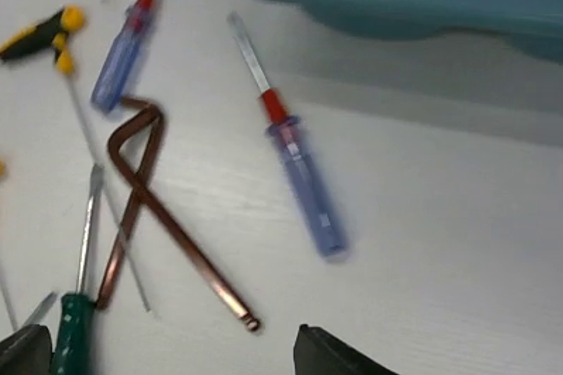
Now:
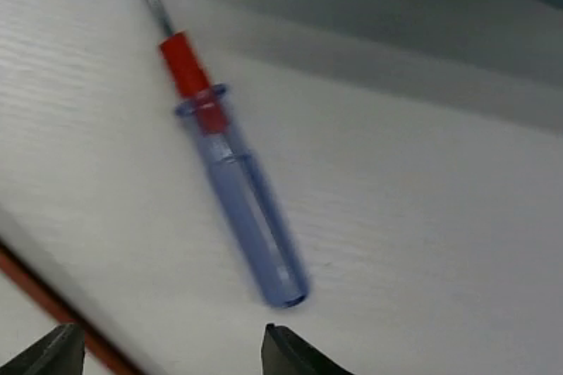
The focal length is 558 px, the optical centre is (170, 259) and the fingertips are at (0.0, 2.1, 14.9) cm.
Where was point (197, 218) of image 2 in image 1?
[278, 200]
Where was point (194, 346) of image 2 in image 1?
[270, 279]
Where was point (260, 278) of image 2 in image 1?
[312, 234]
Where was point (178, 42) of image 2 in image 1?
[269, 94]
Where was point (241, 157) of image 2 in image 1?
[304, 157]
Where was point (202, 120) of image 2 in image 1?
[282, 137]
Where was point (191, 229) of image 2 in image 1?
[274, 205]
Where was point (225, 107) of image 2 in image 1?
[299, 133]
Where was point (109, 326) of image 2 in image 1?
[220, 263]
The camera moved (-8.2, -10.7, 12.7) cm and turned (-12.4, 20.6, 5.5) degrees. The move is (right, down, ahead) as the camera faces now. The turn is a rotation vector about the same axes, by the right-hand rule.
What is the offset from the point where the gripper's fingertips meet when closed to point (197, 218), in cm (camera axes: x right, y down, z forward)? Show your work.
Match in image 1: (278, 200)
Lens distortion: small
Corrected for the turn = (278, 200) rotated by (12.4, -20.6, -5.5) degrees = (62, 71)
Disparity in y = 71 - 218 = -147 px
Pixels from centre = 71 - 259 = -188 px
Depth = (focal length * move down - pixels from centre * move ahead) / disparity = (558 * (-10.7) - (-188) * 12.7) / (-147) = (-5970.6 - (-2387.6)) / (-147) = -3583 / (-147) = 24.4 cm
Right of the camera = (x - centre x) * depth / focal length = (197 - 170) * 24.4 / 558 = 1.2 cm
Down from the camera = (y - centre y) * depth / focal length = (218 - 259) * 24.4 / 558 = -1.8 cm
Offset = (right, down, depth) - fingertips = (1.2, -1.8, 24.4) - (0.0, 2.1, 14.9) = (1.2, -3.9, 9.5) cm
Between the fingers? no
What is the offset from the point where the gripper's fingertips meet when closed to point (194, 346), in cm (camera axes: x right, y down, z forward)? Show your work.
Match in image 1: (270, 279)
Lens distortion: small
Corrected for the turn = (270, 279) rotated by (12.4, -20.6, -5.5) degrees = (62, 156)
Disparity in y = 156 - 346 = -190 px
Pixels from centre = 156 - 259 = -103 px
Depth = (focal length * move down - pixels from centre * move ahead) / disparity = (558 * (-10.7) - (-103) * 12.7) / (-190) = (-5970.6 - (-1308.1)) / (-190) = -4662.5 / (-190) = 24.5 cm
Right of the camera = (x - centre x) * depth / focal length = (194 - 170) * 24.5 / 558 = 1.1 cm
Down from the camera = (y - centre y) * depth / focal length = (346 - 259) * 24.5 / 558 = 3.8 cm
Offset = (right, down, depth) - fingertips = (1.1, 3.8, 24.5) - (0.0, 2.1, 14.9) = (1.1, 1.7, 9.6) cm
Between the fingers? no
